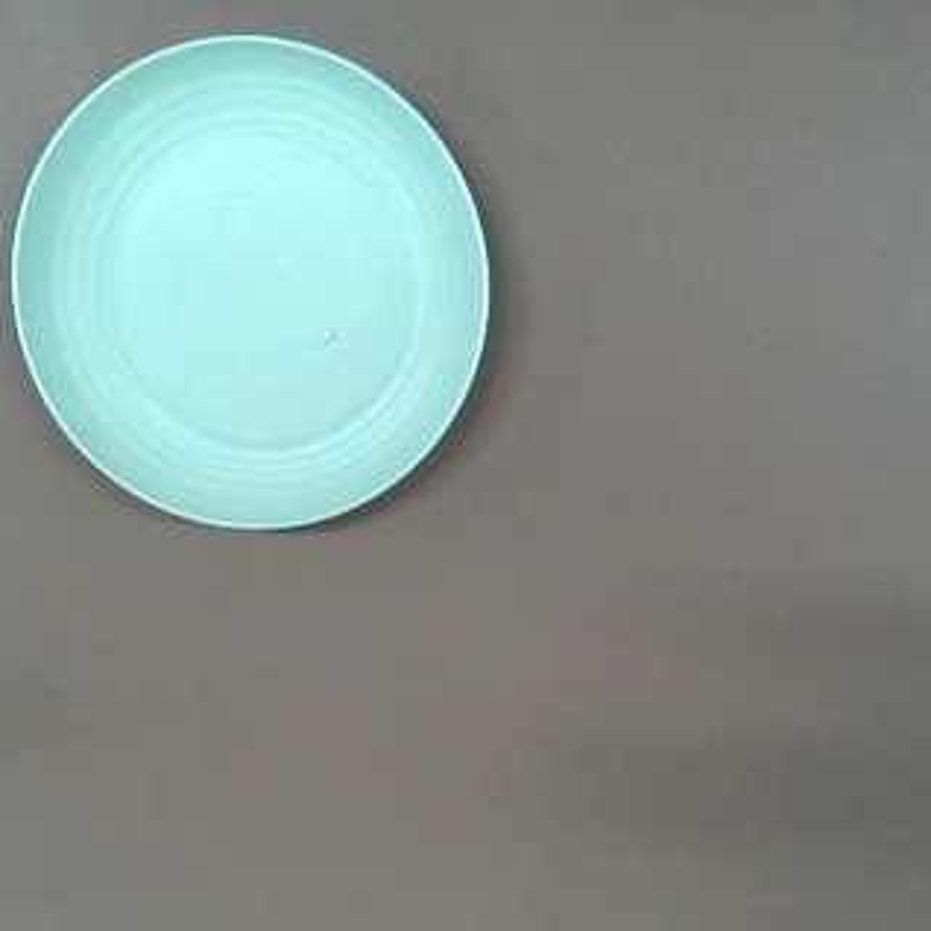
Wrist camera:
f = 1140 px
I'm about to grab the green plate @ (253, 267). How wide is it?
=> 8.9 inches
